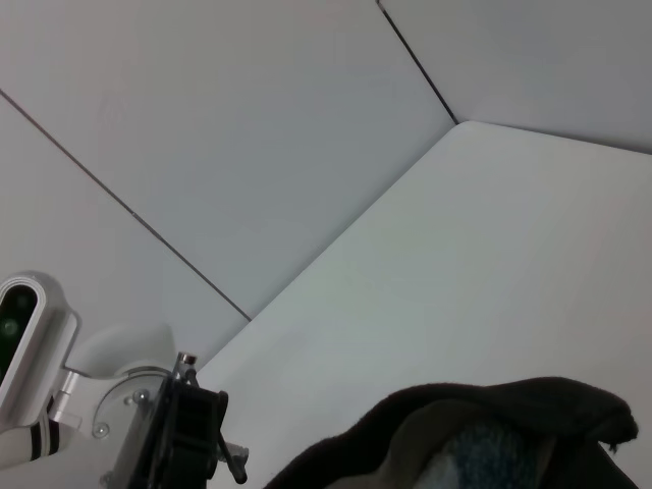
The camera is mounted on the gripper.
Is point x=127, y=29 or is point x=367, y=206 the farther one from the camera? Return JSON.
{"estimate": "point x=367, y=206"}

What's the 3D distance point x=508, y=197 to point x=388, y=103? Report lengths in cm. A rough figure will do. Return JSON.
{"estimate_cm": 23}

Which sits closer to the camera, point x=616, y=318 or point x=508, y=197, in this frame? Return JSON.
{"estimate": "point x=616, y=318"}

